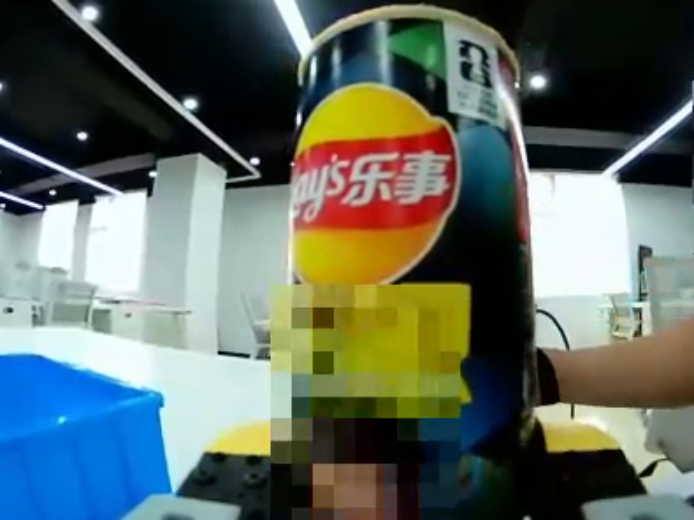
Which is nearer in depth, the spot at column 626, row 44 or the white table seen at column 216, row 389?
the white table seen at column 216, row 389
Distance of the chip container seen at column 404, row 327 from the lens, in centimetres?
roughly 6.9 cm
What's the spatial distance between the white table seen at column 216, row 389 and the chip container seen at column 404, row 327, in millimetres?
roughly 523 mm
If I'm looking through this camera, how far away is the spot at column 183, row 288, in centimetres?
roughly 391.4 cm
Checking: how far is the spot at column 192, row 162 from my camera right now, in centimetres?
roughly 420.8 cm
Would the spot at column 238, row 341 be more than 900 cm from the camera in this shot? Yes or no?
no
